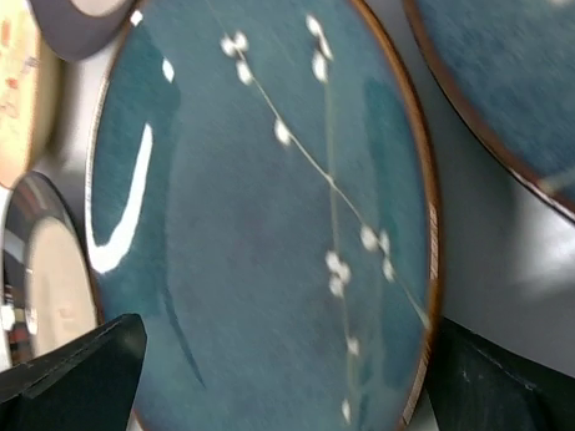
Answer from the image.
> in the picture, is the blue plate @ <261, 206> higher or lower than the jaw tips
higher
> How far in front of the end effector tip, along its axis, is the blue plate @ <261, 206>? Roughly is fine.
0.06 metres
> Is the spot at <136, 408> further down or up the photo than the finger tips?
down
